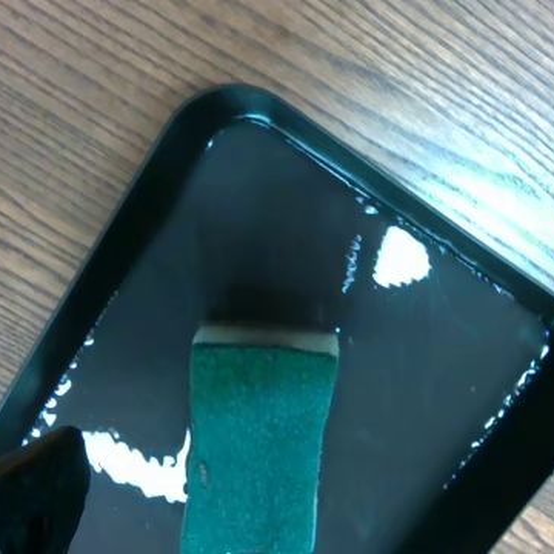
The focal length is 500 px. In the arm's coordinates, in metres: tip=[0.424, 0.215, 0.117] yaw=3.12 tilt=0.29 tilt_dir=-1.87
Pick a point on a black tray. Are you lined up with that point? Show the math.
Black tray: pixel (265, 230)
Going straight down, the gripper lands at: (306, 306)
Offset right in the picture ~ -0.017 m
Offset up in the picture ~ 0.033 m
Picture right, in the arm's axes = (cos(yaw), sin(yaw)) = (cos(3.12), sin(3.12)) = (-1.000, 0.022)
Picture up, in the arm's axes = (-sin(yaw), cos(yaw)) = (-0.022, -1.000)
Move = offset right * picture right + offset up * picture up = -0.017 * (-1.000, 0.022) + 0.033 * (-0.022, -1.000) = (0.016, -0.033) m
Target = tip + move = (0.424, 0.215) + (0.016, -0.033) = (0.440, 0.182) m
Length of the move = sqrt(0.016**2 + (-0.033)**2) = 0.037 m
Lined up (within 0.02 m)? 0.037 >= 0.02, so no
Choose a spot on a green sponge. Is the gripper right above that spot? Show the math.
Green sponge: pixel (262, 374)
Going straight down, the gripper lands at: (306, 306)
Offset right in the picture ~ -0.018 m
Offset up in the picture ~ -0.018 m
Picture right, in the arm's axes = (cos(yaw), sin(yaw)) = (cos(3.12), sin(3.12)) = (-1.000, 0.022)
Picture up, in the arm's axes = (-sin(yaw), cos(yaw)) = (-0.022, -1.000)
Move = offset right * picture right + offset up * picture up = -0.018 * (-1.000, 0.022) + (-0.018) * (-0.022, -1.000) = (0.018, 0.018) m
Target = tip + move = (0.424, 0.215) + (0.018, 0.018) = (0.442, 0.233) m
Length of the move = sqrt(0.018**2 + 0.018**2) = 0.025 m
Lined up (within 0.02 m)? 0.025 >= 0.02, so no
